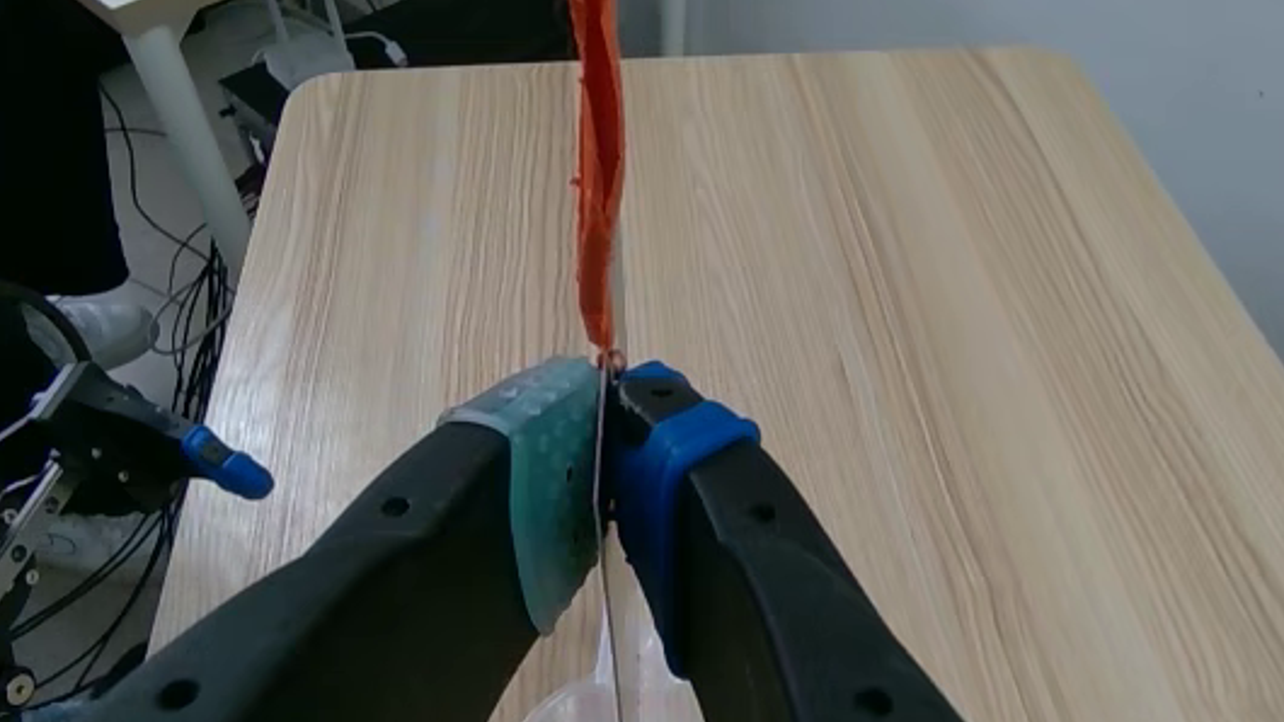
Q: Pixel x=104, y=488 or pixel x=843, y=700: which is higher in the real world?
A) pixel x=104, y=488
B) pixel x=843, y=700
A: B) pixel x=843, y=700
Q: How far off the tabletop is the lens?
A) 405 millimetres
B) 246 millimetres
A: A) 405 millimetres
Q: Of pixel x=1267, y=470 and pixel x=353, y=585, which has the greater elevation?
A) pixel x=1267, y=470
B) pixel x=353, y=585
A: B) pixel x=353, y=585
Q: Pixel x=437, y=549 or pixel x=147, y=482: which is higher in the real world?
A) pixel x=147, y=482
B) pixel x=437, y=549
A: B) pixel x=437, y=549
